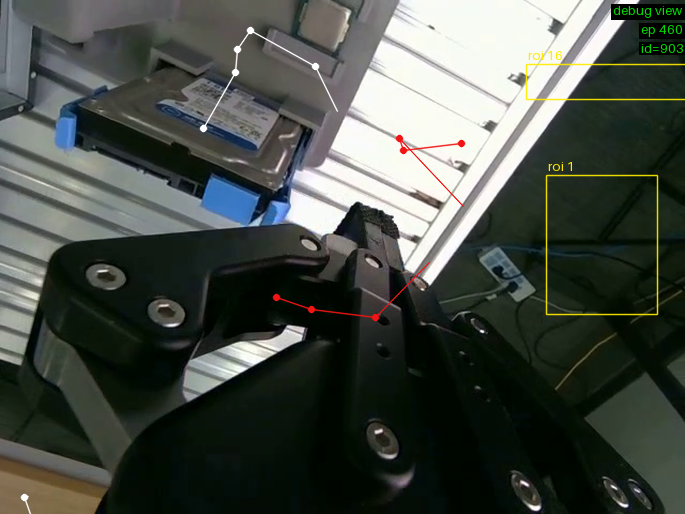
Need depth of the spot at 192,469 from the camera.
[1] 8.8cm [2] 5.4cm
[2] 5.4cm

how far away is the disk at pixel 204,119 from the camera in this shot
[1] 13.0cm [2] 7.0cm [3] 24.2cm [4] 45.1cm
[3] 24.2cm

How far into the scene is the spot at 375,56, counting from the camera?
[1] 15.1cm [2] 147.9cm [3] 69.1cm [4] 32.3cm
[4] 32.3cm

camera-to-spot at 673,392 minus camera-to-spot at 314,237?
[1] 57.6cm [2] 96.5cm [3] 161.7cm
[2] 96.5cm

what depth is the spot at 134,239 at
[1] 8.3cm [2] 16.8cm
[1] 8.3cm

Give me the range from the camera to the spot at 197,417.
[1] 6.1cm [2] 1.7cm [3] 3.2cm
[1] 6.1cm

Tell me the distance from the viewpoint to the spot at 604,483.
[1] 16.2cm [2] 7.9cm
[2] 7.9cm

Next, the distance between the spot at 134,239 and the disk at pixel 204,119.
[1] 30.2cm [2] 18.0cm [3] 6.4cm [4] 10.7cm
[2] 18.0cm

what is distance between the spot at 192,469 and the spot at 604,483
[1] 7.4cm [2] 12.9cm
[1] 7.4cm

